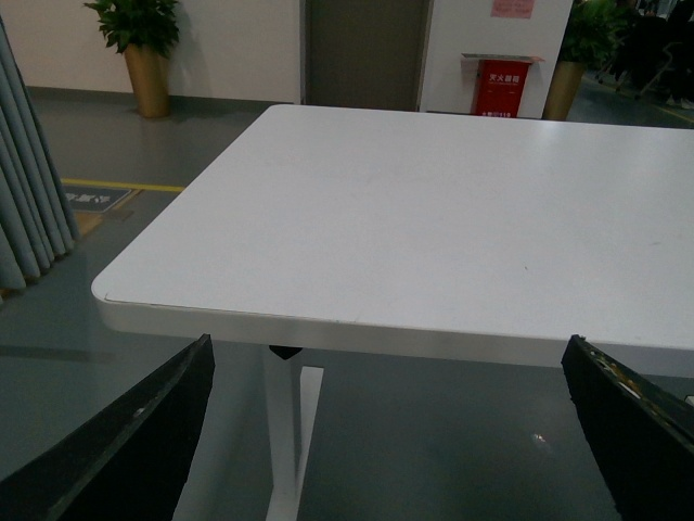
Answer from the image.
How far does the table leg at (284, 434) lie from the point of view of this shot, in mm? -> Roughly 648 mm from the viewpoint.
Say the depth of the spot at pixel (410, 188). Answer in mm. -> Close to 492 mm.
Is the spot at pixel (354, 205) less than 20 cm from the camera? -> no
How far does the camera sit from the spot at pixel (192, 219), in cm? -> I'd say 40.3 cm.
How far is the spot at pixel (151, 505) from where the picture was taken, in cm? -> The camera is 7.6 cm from the spot at pixel (151, 505).
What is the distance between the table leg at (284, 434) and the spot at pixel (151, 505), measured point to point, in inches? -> Just about 24.1 in.
